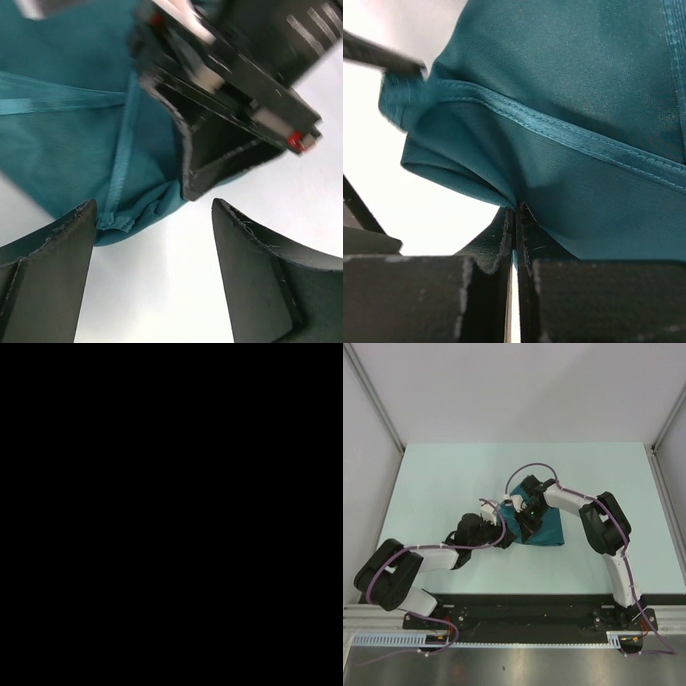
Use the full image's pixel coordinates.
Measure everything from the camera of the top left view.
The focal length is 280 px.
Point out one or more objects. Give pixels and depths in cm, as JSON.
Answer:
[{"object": "napkin", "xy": [46, 142], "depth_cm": 18.0}]

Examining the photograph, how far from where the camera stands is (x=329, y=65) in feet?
1.118

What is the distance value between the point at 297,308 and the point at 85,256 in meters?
0.091

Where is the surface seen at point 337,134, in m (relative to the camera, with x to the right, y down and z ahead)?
(0.186, -0.042, 0.318)

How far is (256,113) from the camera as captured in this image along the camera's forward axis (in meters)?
0.134

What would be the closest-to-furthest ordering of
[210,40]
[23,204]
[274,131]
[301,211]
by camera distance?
[210,40], [274,131], [23,204], [301,211]

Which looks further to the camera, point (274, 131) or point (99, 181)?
point (99, 181)

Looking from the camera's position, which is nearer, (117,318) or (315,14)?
(315,14)

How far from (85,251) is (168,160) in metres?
0.108

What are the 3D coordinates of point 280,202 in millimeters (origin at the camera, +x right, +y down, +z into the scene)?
(100, 27, 260)

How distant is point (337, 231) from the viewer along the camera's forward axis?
0.284m

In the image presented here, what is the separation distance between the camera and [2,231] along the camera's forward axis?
0.528ft

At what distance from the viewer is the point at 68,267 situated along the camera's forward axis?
3.91 inches

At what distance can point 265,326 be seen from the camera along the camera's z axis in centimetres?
8.1

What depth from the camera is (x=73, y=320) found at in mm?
106

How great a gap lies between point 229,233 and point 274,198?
0.516 feet

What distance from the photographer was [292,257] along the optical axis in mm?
75

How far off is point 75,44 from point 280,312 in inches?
8.29
